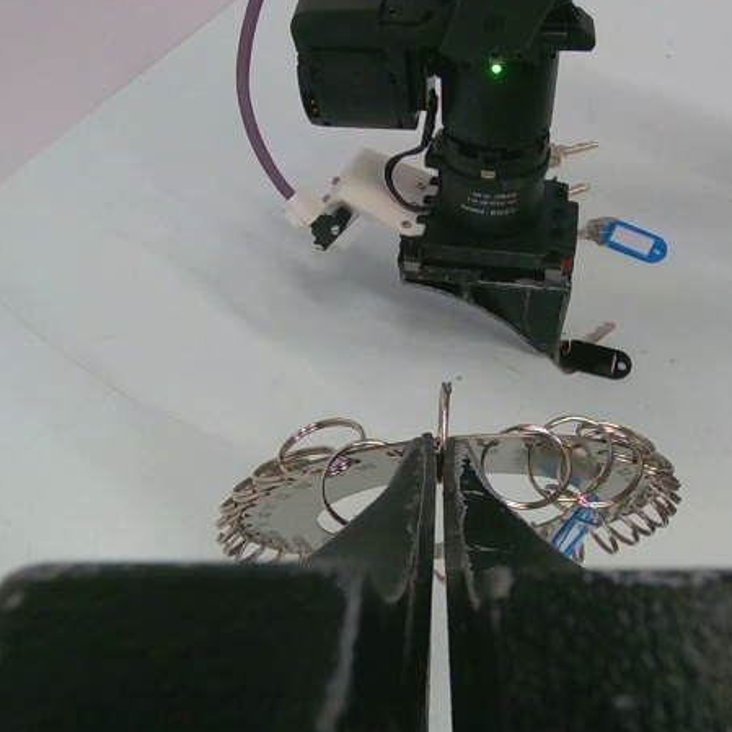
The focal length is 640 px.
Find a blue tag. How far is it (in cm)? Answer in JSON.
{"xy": [625, 237], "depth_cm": 47.4}
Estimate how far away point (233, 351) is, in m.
0.458
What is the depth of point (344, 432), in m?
0.424
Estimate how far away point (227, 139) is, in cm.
56.0
